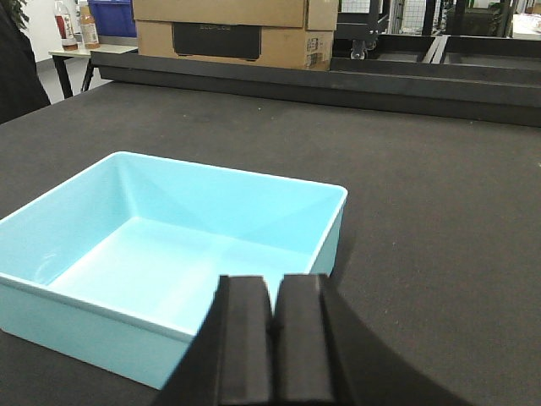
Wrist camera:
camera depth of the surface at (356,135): 0.841 m.
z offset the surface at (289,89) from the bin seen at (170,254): 0.485 m.
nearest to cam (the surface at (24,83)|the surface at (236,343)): The surface at (236,343).
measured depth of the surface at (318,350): 0.086 m.
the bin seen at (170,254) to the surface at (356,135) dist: 0.473 m.
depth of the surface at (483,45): 1.643 m.
